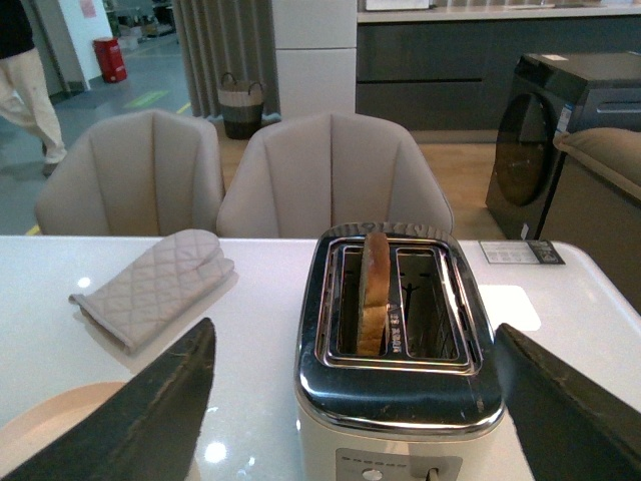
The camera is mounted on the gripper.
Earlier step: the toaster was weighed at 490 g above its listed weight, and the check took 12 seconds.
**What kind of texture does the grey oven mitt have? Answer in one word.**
Quilted

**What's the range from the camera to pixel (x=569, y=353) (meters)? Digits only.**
0.541

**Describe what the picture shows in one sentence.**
Two dark gripper fingers are on either side of a shiny toaster holding a slice of bread, with an oven mitt, a round plate and two chairs nearby.

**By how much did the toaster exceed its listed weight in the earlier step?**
It was 490 g above its listed weight.

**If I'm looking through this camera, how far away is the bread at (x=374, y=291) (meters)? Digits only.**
0.314

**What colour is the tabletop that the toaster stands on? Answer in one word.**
White

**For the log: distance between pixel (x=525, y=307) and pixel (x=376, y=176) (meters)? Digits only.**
0.428

